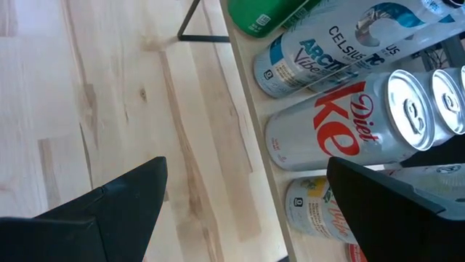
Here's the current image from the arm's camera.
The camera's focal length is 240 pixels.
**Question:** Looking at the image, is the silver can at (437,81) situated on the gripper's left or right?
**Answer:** right

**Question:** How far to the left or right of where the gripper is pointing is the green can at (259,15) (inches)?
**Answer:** right 0.7

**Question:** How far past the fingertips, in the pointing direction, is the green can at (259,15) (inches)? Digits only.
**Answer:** 6.5

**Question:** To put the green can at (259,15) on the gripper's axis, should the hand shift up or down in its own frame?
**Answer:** up

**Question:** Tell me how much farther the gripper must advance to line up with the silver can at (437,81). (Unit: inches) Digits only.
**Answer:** 3.7

